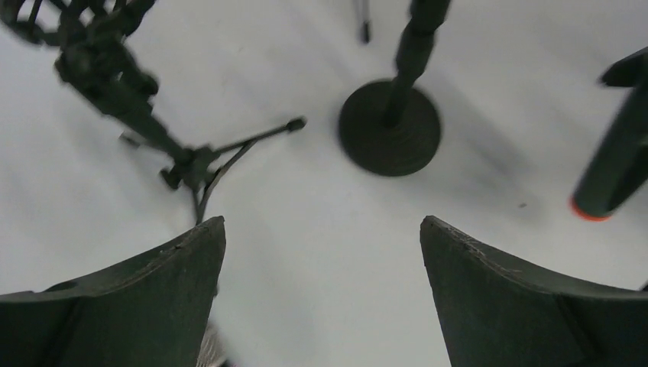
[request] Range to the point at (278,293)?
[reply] 31.2 centimeters
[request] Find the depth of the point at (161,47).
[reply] 40.0 centimeters
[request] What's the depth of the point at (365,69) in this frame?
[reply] 38.4 centimeters
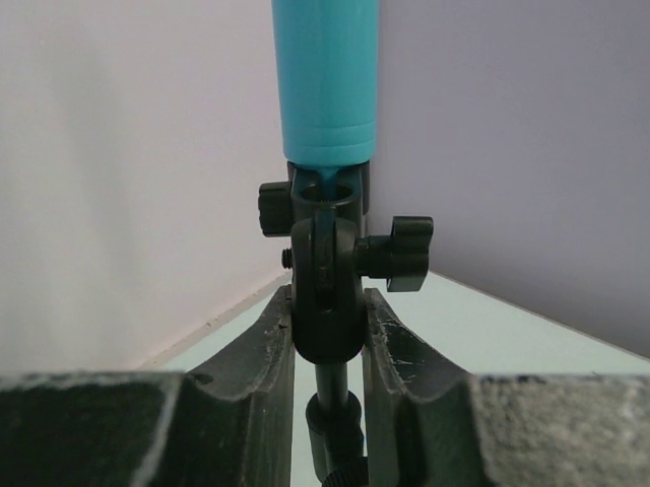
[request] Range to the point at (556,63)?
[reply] 47.0 centimeters
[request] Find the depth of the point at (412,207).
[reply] 68.3 centimeters
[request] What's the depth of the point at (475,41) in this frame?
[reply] 51.7 centimeters
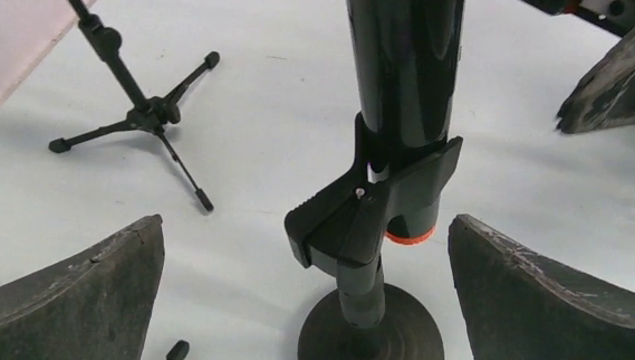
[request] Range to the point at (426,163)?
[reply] 19.6 centimeters
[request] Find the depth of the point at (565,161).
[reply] 44.4 centimeters
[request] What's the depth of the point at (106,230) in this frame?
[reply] 46.5 centimeters
